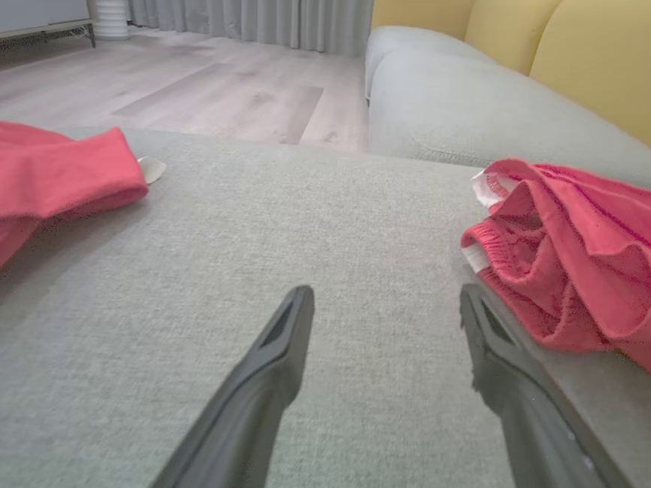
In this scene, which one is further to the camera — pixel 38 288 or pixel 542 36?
pixel 542 36

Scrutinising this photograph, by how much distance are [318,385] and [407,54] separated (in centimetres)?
136.6

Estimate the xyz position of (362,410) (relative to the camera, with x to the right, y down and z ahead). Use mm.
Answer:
(15, 69, 148)

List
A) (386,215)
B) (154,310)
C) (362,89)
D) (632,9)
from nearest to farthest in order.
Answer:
(154,310), (386,215), (632,9), (362,89)

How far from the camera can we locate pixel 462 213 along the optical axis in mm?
279

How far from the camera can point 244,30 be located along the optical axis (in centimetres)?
342.9

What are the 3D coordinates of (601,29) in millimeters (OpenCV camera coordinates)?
(796, -632, 970)

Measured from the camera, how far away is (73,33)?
2707 mm

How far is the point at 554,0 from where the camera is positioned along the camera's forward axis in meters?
1.324

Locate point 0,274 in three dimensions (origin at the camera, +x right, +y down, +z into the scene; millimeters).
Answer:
(-166, 16, 209)

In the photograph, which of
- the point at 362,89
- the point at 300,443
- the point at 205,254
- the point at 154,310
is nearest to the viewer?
the point at 300,443

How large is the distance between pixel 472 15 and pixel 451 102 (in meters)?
2.096

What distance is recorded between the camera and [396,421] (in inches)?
5.68

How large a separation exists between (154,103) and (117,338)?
178.3 cm

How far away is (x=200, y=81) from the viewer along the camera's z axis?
208.7 cm

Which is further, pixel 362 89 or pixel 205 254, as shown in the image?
pixel 362 89

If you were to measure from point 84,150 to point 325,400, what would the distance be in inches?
9.47

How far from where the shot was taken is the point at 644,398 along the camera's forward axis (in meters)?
0.148

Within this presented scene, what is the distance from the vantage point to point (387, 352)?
170mm

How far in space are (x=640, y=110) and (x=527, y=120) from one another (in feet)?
1.305

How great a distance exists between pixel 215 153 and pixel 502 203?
0.265m

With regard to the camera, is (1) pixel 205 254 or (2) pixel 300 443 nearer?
(2) pixel 300 443

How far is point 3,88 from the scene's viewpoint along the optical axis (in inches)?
67.74
